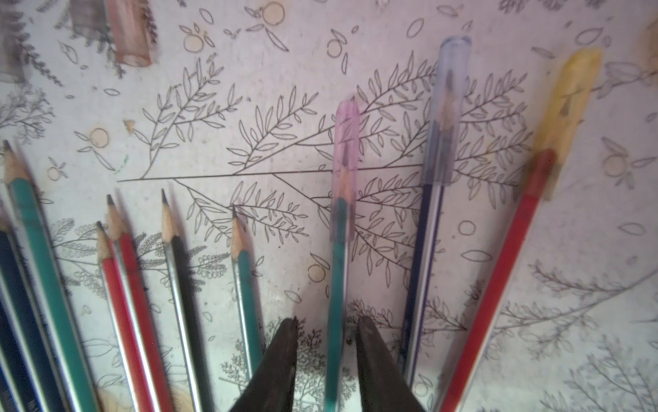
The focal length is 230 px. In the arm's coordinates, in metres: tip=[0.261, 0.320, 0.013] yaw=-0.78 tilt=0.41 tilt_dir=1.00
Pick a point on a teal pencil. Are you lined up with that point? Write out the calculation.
Teal pencil: pixel (336, 285)
Going straight down, the gripper lands at: (326, 332)
Gap right in the image: about 0.004 m
Gap up in the image: about 0.019 m
Image right, in the arm's axes = (cos(yaw), sin(yaw)) = (cos(-0.78), sin(-0.78)) = (0.711, -0.703)
Image up, in the arm's axes = (-sin(yaw), cos(yaw)) = (0.703, 0.711)
Move = gap right * image right + gap up * image up = 0.004 * (0.711, -0.703) + 0.019 * (0.703, 0.711) = (0.016, 0.011) m
Target = tip + move = (0.261, 0.320) + (0.016, 0.011) = (0.277, 0.331) m
Length of the move = sqrt(0.016^2 + 0.011^2) = 0.019 m
Lined up (within 0.02 m)? 0.019 < 0.02, so yes
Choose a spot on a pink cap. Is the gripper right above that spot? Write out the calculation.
Pink cap: pixel (345, 141)
Going straight down, the gripper lands at: (326, 332)
Gap right in the image: about 0.007 m
Gap up in the image: about 0.073 m
Image right, in the arm's axes = (cos(yaw), sin(yaw)) = (cos(-0.78), sin(-0.78)) = (0.711, -0.703)
Image up, in the arm's axes = (-sin(yaw), cos(yaw)) = (0.703, 0.711)
Move = gap right * image right + gap up * image up = 0.007 * (0.711, -0.703) + 0.073 * (0.703, 0.711) = (0.056, 0.047) m
Target = tip + move = (0.261, 0.320) + (0.056, 0.047) = (0.317, 0.367) m
Length of the move = sqrt(0.056^2 + 0.047^2) = 0.073 m
Lined up (within 0.02 m)? 0.073 >= 0.02, so no
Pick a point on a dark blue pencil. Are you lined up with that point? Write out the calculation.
Dark blue pencil: pixel (422, 267)
Going straight down, the gripper lands at: (326, 332)
Gap right in the image: about 0.038 m
Gap up in the image: about 0.027 m
Image right, in the arm's axes = (cos(yaw), sin(yaw)) = (cos(-0.78), sin(-0.78)) = (0.711, -0.703)
Image up, in the arm's axes = (-sin(yaw), cos(yaw)) = (0.703, 0.711)
Move = gap right * image right + gap up * image up = 0.038 * (0.711, -0.703) + 0.027 * (0.703, 0.711) = (0.046, -0.008) m
Target = tip + move = (0.261, 0.320) + (0.046, -0.008) = (0.307, 0.312) m
Length of the move = sqrt(0.046^2 + (-0.008)^2) = 0.047 m
Lined up (within 0.02 m)? 0.047 >= 0.02, so no
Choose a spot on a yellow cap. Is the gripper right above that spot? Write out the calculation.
Yellow cap: pixel (569, 107)
Going straight down, the gripper lands at: (326, 332)
Gap right in the image: about 0.087 m
Gap up in the image: about 0.083 m
Image right, in the arm's axes = (cos(yaw), sin(yaw)) = (cos(-0.78), sin(-0.78)) = (0.711, -0.703)
Image up, in the arm's axes = (-sin(yaw), cos(yaw)) = (0.703, 0.711)
Move = gap right * image right + gap up * image up = 0.087 * (0.711, -0.703) + 0.083 * (0.703, 0.711) = (0.120, -0.002) m
Target = tip + move = (0.261, 0.320) + (0.120, -0.002) = (0.381, 0.318) m
Length of the move = sqrt(0.120^2 + (-0.002)^2) = 0.120 m
Lined up (within 0.02 m)? 0.120 >= 0.02, so no
